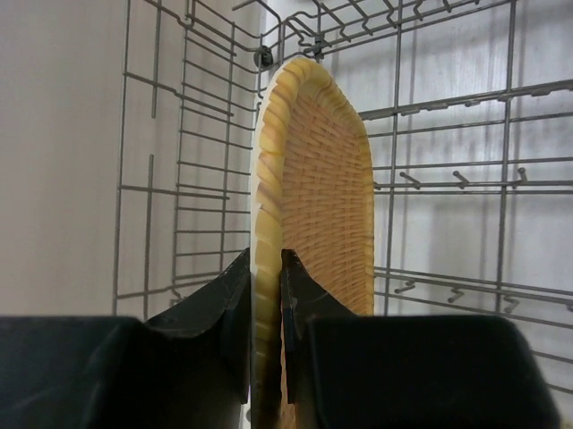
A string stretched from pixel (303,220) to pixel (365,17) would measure 380 millimetres.
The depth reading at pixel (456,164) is 381 millimetres.
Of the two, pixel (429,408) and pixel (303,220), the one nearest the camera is pixel (429,408).
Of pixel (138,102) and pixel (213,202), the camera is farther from pixel (213,202).
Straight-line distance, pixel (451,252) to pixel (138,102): 381 millimetres.
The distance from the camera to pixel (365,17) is 444 millimetres.
